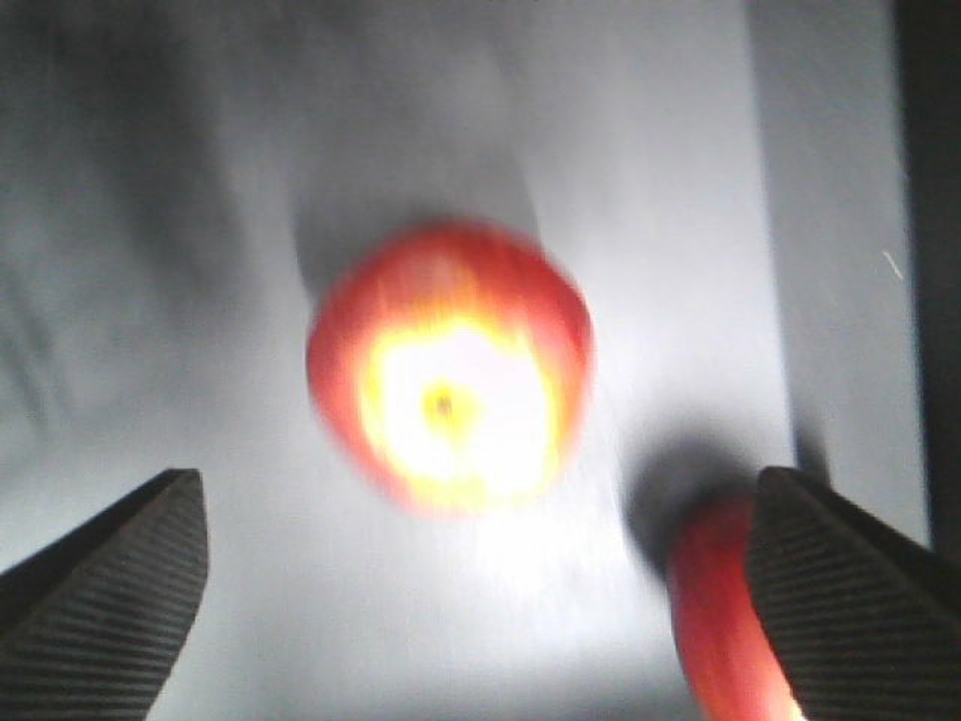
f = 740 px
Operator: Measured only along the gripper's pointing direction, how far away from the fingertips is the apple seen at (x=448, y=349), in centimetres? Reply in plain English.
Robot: The forward distance from the fingertips along the approach axis to the apple seen at (x=448, y=349) is 5.5 cm.
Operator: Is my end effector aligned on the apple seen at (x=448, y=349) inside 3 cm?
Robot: Yep.
